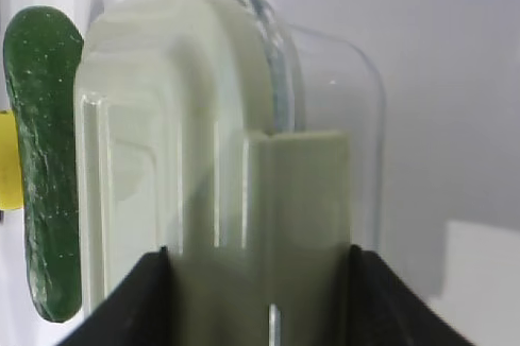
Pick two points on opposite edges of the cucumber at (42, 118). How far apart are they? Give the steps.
Actual size: about 16.7 cm
Edge pixels: (41, 316), (43, 6)
Size in pixels = sqrt((43 - 41)^2 + (316 - 6)^2) = 310 px
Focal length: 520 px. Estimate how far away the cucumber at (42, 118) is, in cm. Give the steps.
Distance from the camera = focal length * actual size / size in pixels = 520 * 16.7 / 310 = 28.0 cm
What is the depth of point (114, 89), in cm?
12.1
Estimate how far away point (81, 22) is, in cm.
29.2
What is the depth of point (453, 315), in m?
0.142
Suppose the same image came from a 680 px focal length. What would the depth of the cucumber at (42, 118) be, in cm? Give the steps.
Distance from the camera = focal length * actual size / size in pixels = 680 * 16.7 / 310 = 36.6 cm
